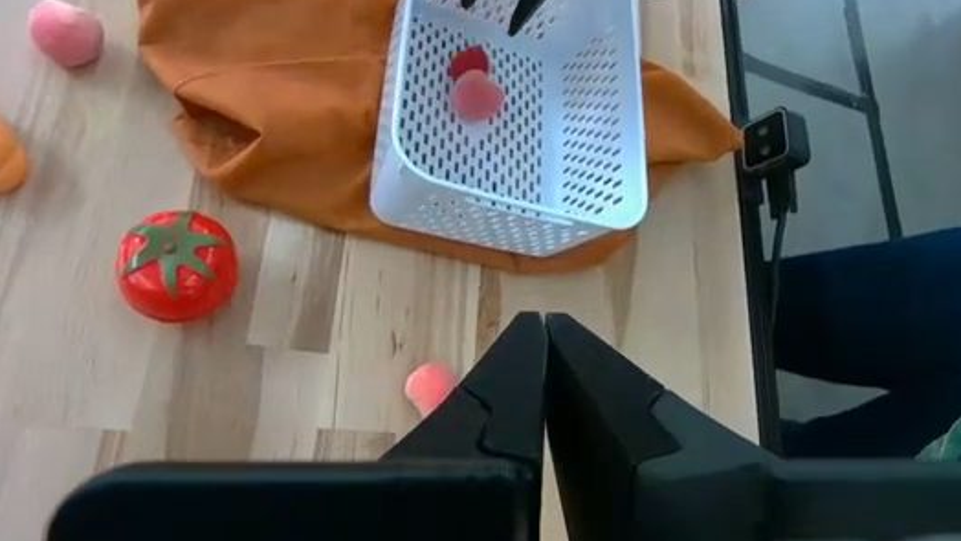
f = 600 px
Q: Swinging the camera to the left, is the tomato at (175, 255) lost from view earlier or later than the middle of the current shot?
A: later
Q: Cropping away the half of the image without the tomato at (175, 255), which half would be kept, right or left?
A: left
